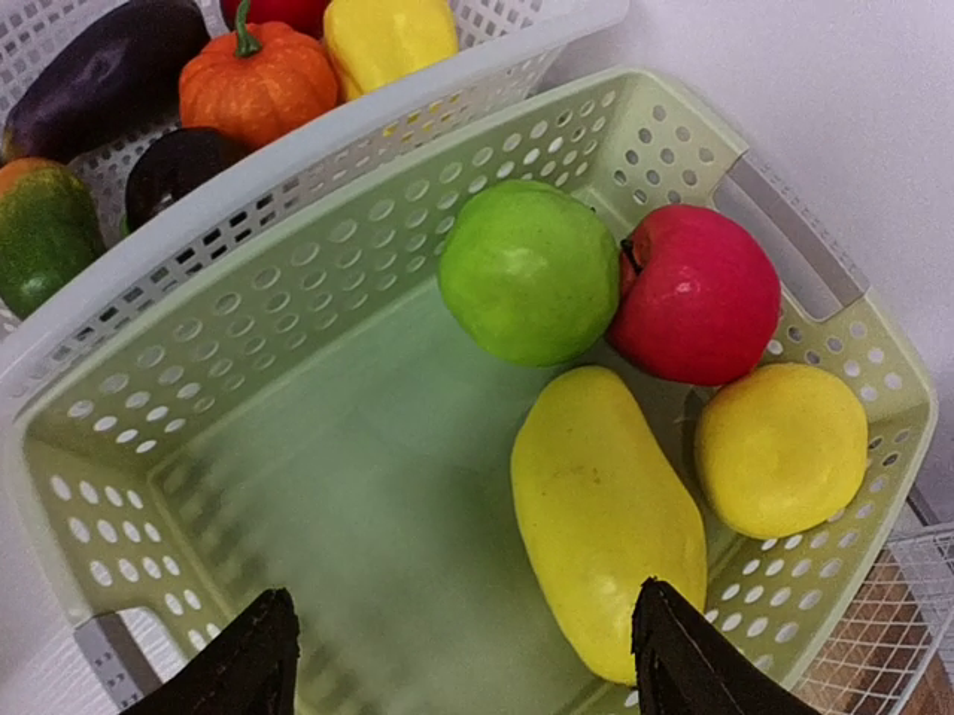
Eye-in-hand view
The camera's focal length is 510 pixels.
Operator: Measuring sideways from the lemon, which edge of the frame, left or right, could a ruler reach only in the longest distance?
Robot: Left.
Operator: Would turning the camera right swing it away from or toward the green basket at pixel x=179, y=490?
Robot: Away from.
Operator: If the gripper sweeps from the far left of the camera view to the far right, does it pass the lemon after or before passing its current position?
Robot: After.
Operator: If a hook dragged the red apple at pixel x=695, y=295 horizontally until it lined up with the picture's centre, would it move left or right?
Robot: Left.
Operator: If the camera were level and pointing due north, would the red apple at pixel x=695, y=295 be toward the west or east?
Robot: East.
